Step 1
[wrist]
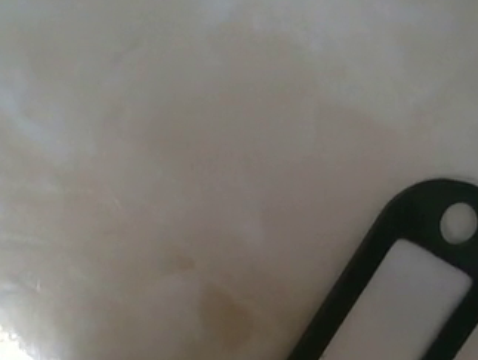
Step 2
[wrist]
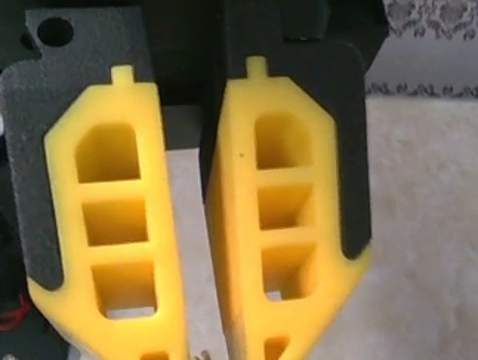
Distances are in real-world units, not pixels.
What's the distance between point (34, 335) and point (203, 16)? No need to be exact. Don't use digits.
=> Thirty-seven centimetres
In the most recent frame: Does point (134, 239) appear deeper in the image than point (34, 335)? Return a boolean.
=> False
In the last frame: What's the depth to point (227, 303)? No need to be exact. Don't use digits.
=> Eleven centimetres
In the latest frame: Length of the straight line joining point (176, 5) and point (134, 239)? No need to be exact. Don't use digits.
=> Five centimetres
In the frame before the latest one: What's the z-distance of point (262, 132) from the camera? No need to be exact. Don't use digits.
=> Nine centimetres
